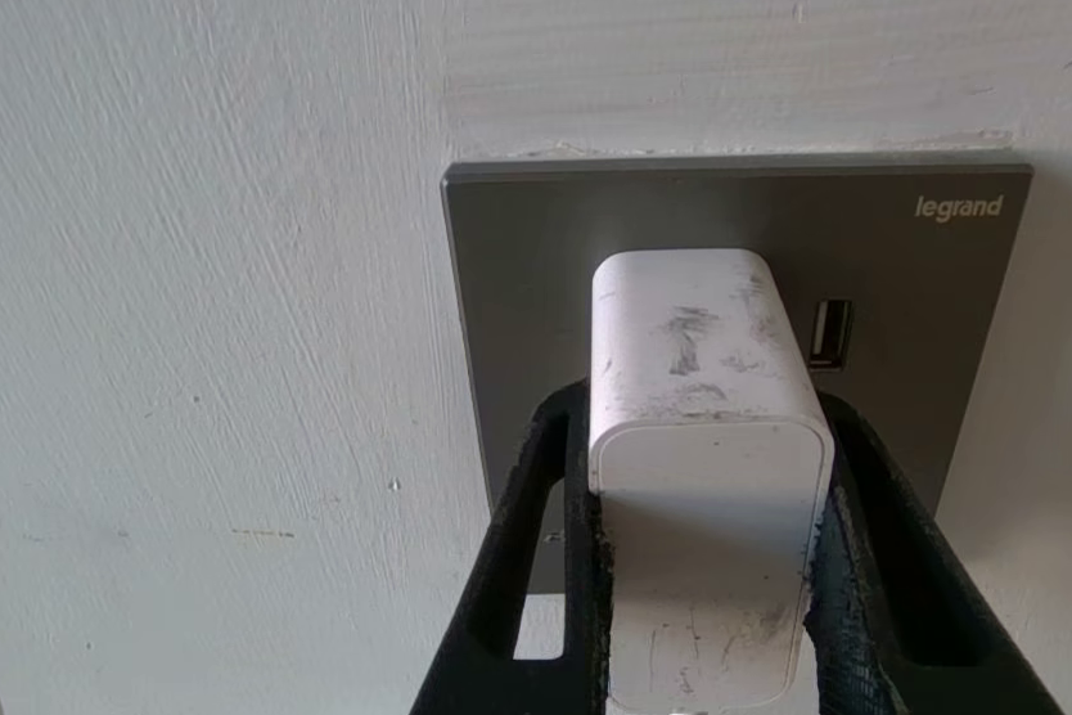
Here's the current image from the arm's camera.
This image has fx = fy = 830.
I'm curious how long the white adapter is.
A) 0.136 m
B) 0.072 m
B

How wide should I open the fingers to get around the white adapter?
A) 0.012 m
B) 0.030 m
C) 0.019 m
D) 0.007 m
B

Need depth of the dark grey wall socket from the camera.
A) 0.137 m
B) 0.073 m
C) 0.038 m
A

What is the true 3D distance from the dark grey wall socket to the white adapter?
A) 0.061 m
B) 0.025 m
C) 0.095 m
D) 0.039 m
A

